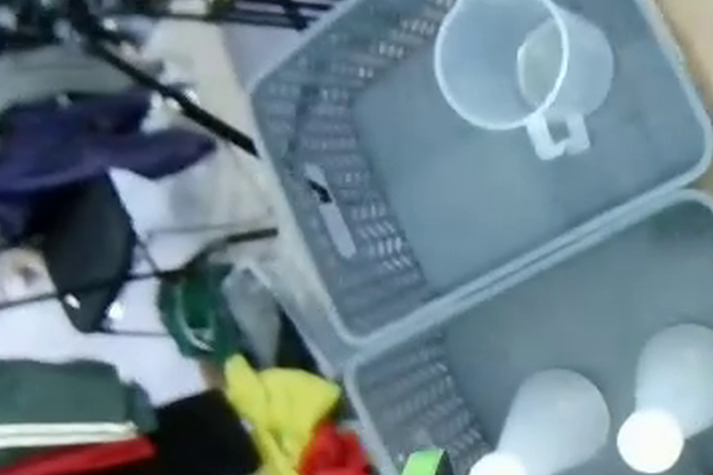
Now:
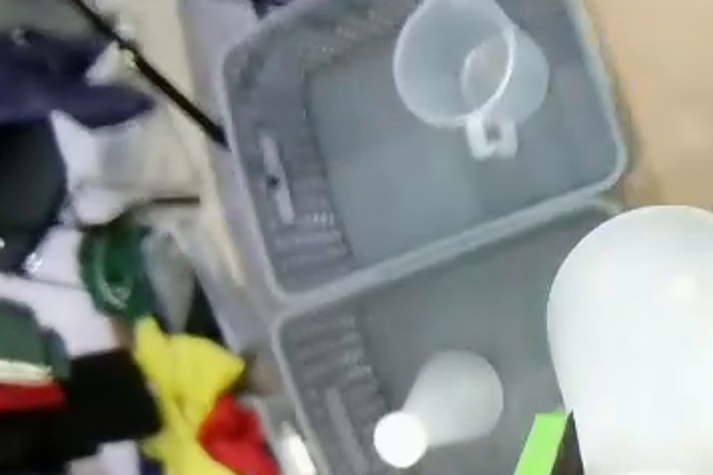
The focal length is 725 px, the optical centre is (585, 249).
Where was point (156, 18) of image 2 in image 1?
[203, 60]
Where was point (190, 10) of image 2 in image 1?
[236, 47]
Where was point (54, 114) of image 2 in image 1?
[113, 171]
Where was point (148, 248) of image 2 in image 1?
[229, 286]
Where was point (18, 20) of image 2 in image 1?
[60, 85]
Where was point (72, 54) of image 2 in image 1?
[122, 109]
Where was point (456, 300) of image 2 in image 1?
[545, 317]
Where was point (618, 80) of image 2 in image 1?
[690, 51]
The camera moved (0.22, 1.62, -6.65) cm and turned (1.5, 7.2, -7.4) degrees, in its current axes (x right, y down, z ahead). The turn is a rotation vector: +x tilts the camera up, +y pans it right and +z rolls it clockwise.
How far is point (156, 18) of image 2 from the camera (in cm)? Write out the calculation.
In image 1: (203, 60)
Lens distortion: too large to triangulate
Depth by eye ≈ 173.9 cm
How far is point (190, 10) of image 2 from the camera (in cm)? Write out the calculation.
In image 1: (236, 47)
Lens distortion: too large to triangulate
Depth by eye ≈ 171.1 cm
